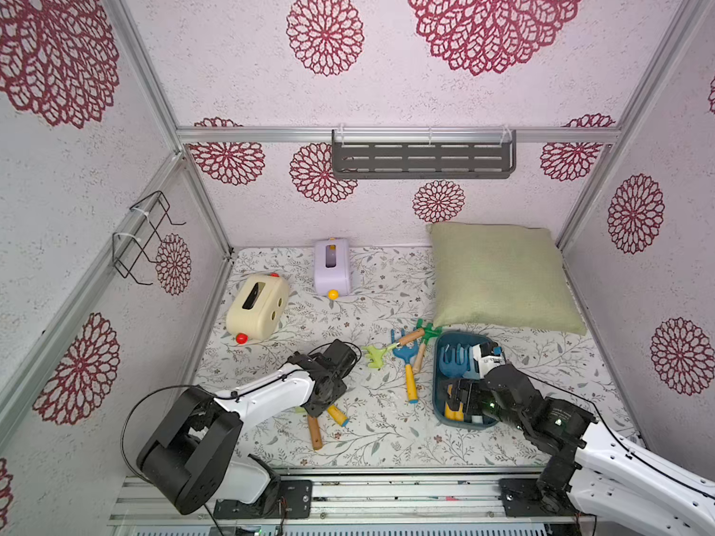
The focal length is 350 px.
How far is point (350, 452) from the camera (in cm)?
82.2
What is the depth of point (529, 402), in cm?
59.0
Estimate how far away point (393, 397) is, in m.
0.904
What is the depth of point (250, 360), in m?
0.969
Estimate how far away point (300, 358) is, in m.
0.661
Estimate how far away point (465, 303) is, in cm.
96.8
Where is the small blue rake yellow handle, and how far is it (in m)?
(408, 352), 0.982 m
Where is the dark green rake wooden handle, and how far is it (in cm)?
(430, 332), 101.8 cm
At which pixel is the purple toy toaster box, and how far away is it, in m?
(332, 272), 1.050 m
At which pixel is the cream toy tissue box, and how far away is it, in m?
(257, 304), 0.970 m
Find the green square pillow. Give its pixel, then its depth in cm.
(493, 276), 99.6 cm
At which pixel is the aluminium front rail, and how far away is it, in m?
(331, 499), 0.769 m
